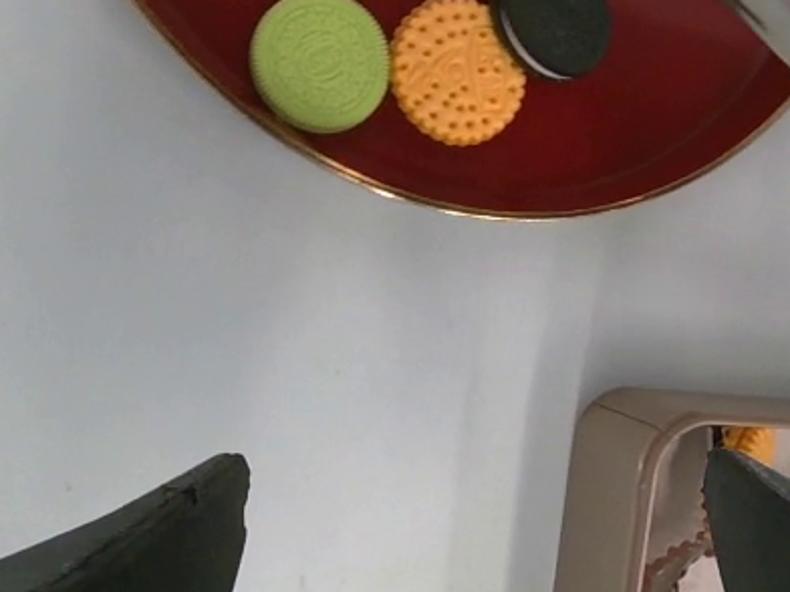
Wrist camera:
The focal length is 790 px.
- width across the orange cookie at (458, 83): 4 cm
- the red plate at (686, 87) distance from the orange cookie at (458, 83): 9 cm
